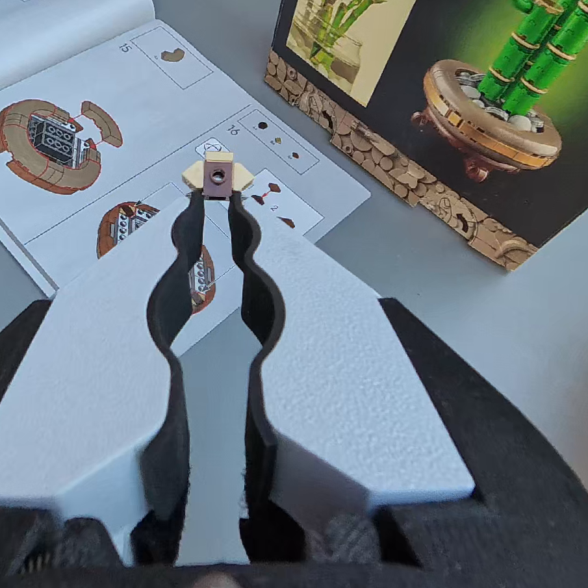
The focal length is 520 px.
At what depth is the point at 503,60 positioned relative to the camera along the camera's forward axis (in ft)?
0.755

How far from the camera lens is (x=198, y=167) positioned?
5.63 inches

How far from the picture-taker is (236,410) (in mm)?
239

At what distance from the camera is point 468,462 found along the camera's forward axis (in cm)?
7.4

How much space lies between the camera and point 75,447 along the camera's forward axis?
2.69 inches

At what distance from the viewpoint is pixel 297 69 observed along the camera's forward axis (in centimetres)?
30.6

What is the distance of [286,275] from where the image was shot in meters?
0.102

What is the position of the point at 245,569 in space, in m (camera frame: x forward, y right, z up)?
(0.056, -0.006, -0.028)

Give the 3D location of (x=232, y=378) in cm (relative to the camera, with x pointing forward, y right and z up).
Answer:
(24.4, -3.1, -3.7)

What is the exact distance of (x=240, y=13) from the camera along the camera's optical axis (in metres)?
0.359

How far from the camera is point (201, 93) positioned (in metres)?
0.316
